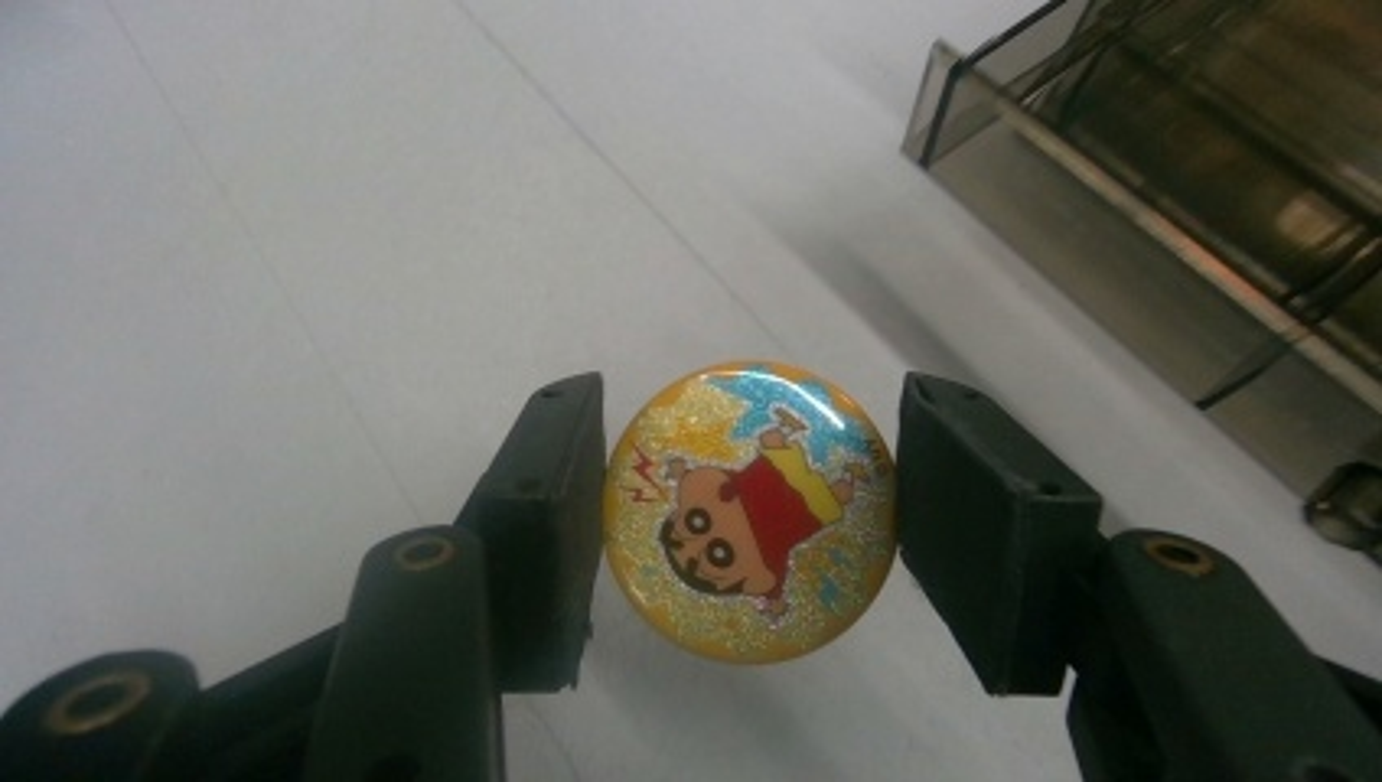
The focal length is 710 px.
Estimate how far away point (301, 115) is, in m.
0.209
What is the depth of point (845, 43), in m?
0.221
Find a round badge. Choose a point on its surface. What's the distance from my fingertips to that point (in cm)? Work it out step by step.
Where the fingertips would meet: at (745, 431), depth ~ 11.2 cm
Round badge: at (751, 535), depth ~ 8.4 cm
Forward = object depth - fingertip depth = 8.4 - 11.2 = -2.8 cm
Right of the fingertips ~ -0.2 cm
Down from the fingertips ~ 1.1 cm
Straight-line distance = sqrt(forward**2 + right**2 + down**2) = sqrt((-2.8)**2 + (-0.2)**2 + 1.1**2) = 3.0 cm
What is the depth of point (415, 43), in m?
0.222
